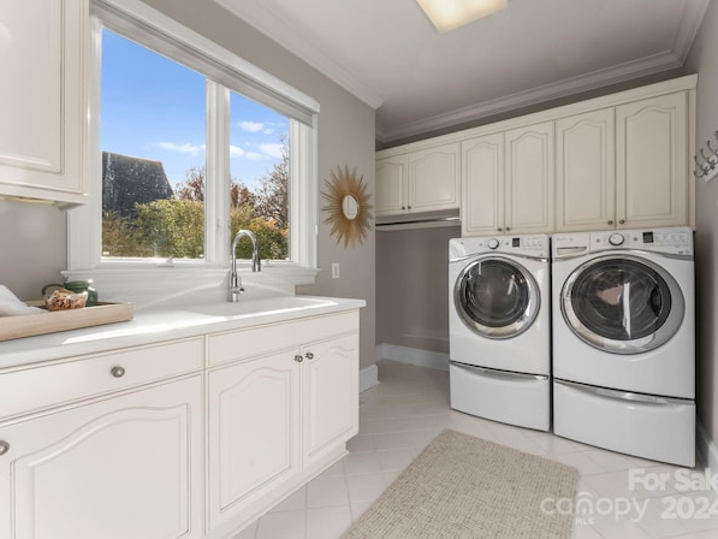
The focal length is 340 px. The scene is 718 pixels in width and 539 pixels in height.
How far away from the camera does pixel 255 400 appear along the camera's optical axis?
137cm

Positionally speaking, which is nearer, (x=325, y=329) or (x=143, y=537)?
(x=143, y=537)

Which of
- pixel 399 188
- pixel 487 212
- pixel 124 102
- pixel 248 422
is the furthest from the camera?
pixel 399 188

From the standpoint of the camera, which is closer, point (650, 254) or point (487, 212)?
point (650, 254)

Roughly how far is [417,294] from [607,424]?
204 centimetres

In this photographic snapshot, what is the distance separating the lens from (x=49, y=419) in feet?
2.84

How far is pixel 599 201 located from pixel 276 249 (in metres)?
2.22

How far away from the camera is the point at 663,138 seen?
6.70 feet

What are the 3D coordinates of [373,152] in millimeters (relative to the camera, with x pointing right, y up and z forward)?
(136, 1066, 3087)

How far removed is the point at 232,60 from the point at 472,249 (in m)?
1.88

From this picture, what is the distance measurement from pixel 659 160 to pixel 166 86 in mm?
2868

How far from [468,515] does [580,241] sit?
161cm

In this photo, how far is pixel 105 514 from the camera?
0.97 m

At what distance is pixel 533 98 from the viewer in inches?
115

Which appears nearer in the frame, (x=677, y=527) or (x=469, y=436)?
(x=677, y=527)

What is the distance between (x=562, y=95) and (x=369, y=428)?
307cm

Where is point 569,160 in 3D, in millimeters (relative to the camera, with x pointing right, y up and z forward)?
(1478, 763, 2342)

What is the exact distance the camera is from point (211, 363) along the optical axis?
3.99 feet

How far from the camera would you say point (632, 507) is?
1490 millimetres

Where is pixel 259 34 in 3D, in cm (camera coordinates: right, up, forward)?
(-61, 144, 210)

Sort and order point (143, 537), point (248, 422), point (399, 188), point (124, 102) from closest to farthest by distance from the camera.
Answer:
point (143, 537)
point (248, 422)
point (124, 102)
point (399, 188)

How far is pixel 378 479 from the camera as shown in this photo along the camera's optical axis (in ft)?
5.63

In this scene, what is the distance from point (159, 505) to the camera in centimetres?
108
